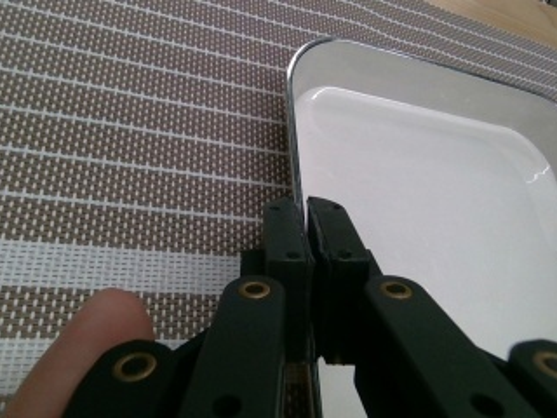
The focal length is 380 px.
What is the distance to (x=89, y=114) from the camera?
11.2cm

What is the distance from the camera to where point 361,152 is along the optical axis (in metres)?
0.143

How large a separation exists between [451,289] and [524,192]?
78mm

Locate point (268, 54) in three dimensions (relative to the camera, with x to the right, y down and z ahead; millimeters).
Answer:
(-4, -61, 149)

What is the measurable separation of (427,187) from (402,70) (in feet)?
0.158

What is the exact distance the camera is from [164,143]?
0.386ft

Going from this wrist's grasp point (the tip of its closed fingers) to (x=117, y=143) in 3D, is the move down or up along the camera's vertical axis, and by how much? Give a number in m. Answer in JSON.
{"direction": "up", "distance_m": 0.027}

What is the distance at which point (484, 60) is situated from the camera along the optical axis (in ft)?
0.681

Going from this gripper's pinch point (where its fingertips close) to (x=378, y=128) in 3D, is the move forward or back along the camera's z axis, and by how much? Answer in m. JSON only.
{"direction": "forward", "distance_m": 0.042}

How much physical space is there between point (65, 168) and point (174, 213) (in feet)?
0.107

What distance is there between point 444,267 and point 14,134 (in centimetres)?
14.0

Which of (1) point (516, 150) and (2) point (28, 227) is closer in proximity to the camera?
(2) point (28, 227)

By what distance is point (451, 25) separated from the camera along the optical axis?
0.210m

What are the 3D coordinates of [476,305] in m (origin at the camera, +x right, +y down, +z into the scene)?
(0.067, 0.033, 0.129)

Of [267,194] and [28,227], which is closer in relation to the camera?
[28,227]

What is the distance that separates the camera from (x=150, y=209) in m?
0.108

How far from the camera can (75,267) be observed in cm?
9.5

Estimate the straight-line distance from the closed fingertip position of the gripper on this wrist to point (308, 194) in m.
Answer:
0.016

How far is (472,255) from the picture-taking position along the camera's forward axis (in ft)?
0.464

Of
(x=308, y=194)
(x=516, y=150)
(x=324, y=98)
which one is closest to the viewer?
(x=308, y=194)

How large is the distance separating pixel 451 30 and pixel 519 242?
0.122 metres

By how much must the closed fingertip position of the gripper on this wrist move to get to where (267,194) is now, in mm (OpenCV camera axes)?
(-10, -12, 11)

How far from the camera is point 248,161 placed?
0.415ft

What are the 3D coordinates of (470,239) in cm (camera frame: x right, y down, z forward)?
(7.3, 1.2, 14.6)

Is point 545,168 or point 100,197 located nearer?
point 100,197

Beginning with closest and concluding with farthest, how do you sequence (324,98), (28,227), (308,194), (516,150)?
1. (28,227)
2. (308,194)
3. (324,98)
4. (516,150)
